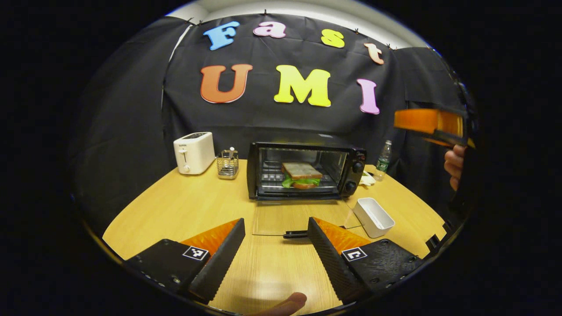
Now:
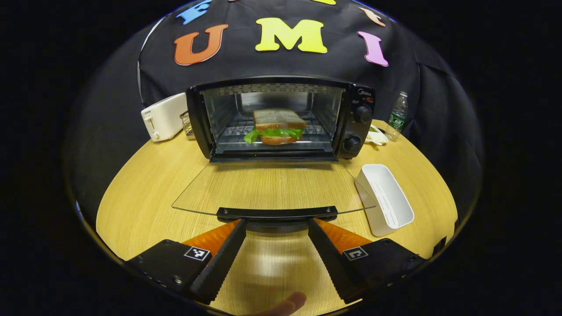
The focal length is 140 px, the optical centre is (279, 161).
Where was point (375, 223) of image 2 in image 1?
[370, 230]
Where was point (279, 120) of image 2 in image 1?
[305, 172]
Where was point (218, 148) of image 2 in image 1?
[260, 189]
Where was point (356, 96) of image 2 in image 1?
[355, 156]
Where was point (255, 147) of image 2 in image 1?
[287, 190]
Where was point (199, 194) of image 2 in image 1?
[249, 224]
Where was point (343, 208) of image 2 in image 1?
[348, 226]
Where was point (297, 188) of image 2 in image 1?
[318, 216]
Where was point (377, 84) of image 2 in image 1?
[368, 133]
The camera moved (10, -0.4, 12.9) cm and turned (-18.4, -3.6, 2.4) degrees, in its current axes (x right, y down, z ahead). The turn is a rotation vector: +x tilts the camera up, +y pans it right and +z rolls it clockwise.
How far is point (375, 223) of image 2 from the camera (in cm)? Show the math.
Match in image 1: (370, 230)
Lens distortion: too large to triangulate
Depth by eye ≈ 15.4 cm
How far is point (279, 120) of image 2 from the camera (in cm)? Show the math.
Match in image 1: (305, 172)
Lens distortion: too large to triangulate
Depth by eye ≈ 26.0 cm
